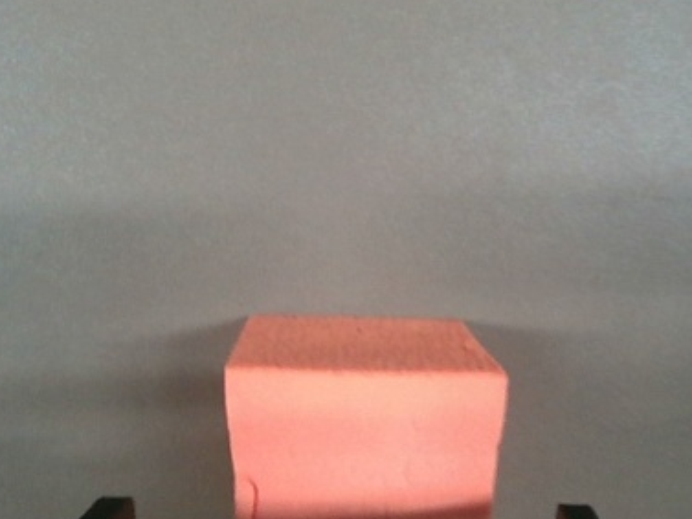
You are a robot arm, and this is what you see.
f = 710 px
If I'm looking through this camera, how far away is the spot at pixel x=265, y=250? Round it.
roughly 8 inches
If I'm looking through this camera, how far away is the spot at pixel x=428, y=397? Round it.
roughly 6 inches
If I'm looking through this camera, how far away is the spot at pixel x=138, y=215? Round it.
roughly 8 inches
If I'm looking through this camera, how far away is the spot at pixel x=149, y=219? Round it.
roughly 8 inches
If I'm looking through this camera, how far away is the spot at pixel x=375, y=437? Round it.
roughly 6 inches
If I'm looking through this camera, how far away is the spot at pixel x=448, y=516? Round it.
roughly 6 inches
